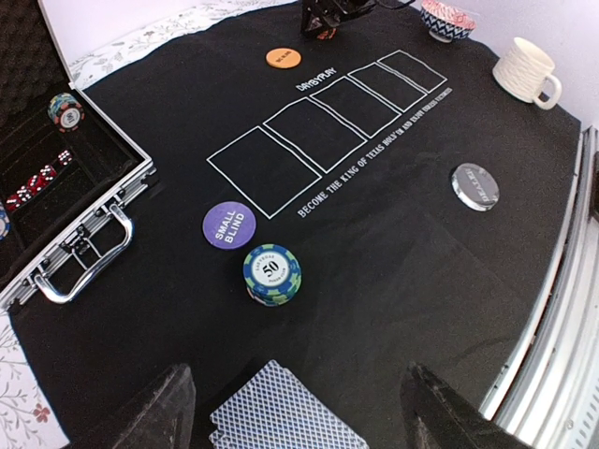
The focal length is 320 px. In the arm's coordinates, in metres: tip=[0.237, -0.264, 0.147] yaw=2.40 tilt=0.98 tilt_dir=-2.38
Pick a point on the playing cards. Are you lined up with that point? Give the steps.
Playing cards: pixel (281, 419)
Where the gripper would land, going straight down: (281, 386)
Offset right in the image ≈ 0.000 m
Offset up in the image ≈ -0.023 m
Image right, in the arm's axes = (cos(yaw), sin(yaw)) = (cos(2.40), sin(2.40)) = (-0.737, 0.675)
Image up, in the arm's axes = (-sin(yaw), cos(yaw)) = (-0.675, -0.737)
Move = offset right × image right + offset up × image up = 0.000 × (-0.737, 0.675) + (-0.023) × (-0.675, -0.737) = (0.016, 0.017) m
Target = tip + move = (0.237, -0.264) + (0.016, 0.017) = (0.253, -0.247) m
Distance to move = √(0.016² + 0.017²) = 0.023 m
Lined up (within 0.02 m)? 0.023 ≥ 0.02, so no
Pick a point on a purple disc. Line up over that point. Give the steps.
Purple disc: pixel (228, 224)
Where the gripper would land, going straight down: (281, 386)
Offset right in the image ≈ -0.047 m
Offset up in the image ≈ 0.134 m
Image right, in the arm's axes = (cos(yaw), sin(yaw)) = (cos(2.40), sin(2.40)) = (-0.737, 0.675)
Image up, in the arm's axes = (-sin(yaw), cos(yaw)) = (-0.675, -0.737)
Move = offset right × image right + offset up × image up = -0.047 × (-0.737, 0.675) + 0.134 × (-0.675, -0.737) = (-0.056, -0.130) m
Target = tip + move = (0.237, -0.264) + (-0.056, -0.130) = (0.181, -0.394) m
Distance to move = √((-0.056)² + (-0.130)²) = 0.142 m
Lined up already (within 0.02 m)? 0.142 ≥ 0.02, so no
